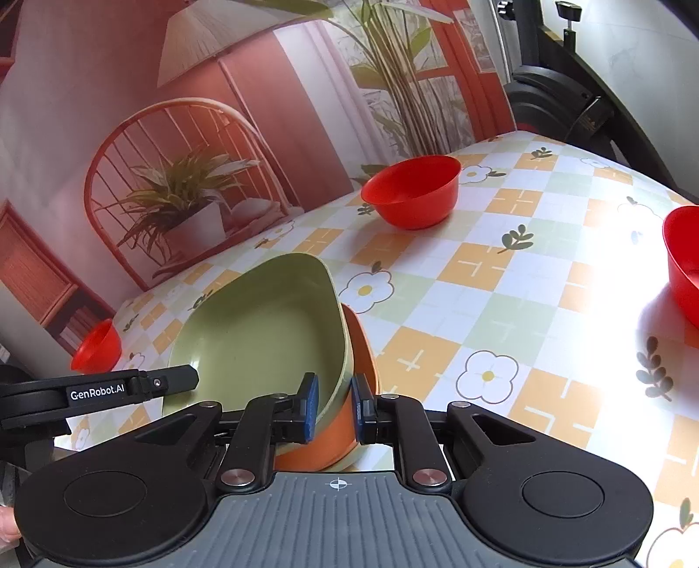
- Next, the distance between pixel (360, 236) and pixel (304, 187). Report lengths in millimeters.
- 299 millimeters
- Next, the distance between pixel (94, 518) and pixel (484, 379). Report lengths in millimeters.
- 213 millimeters
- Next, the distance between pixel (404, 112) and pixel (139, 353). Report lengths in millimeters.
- 636 millimeters
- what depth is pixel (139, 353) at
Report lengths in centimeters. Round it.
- 44 centimeters
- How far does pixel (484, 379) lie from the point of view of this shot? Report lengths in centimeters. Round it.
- 20 centimeters
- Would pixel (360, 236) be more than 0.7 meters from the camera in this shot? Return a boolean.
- false
